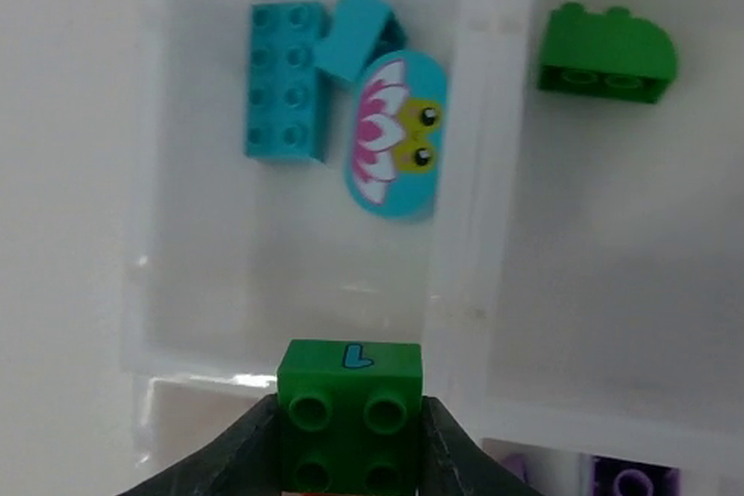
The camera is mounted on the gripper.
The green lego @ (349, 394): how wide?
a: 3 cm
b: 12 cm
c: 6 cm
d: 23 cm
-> a
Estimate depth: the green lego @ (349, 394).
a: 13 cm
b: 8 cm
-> a
